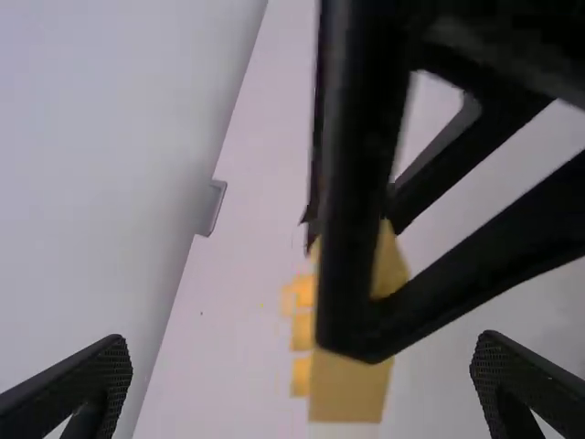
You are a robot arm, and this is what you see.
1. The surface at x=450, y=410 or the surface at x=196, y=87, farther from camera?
the surface at x=196, y=87
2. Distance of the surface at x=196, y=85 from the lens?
0.410 m
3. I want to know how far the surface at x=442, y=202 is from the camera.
0.255 m
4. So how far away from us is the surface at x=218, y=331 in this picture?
0.359 m
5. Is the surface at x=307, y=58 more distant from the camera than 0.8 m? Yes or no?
no
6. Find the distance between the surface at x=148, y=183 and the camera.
0.389 m
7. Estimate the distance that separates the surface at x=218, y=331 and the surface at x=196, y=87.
0.274 m
